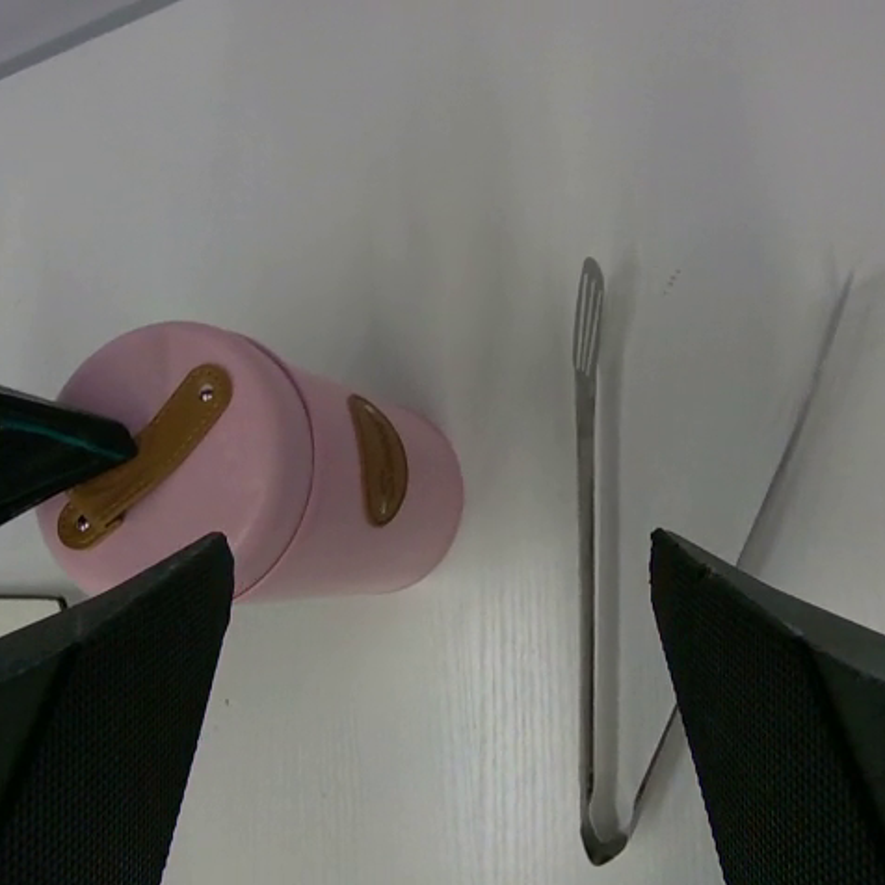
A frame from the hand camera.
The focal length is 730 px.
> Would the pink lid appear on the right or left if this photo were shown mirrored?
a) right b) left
a)
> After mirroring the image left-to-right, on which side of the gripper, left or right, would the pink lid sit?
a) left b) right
b)
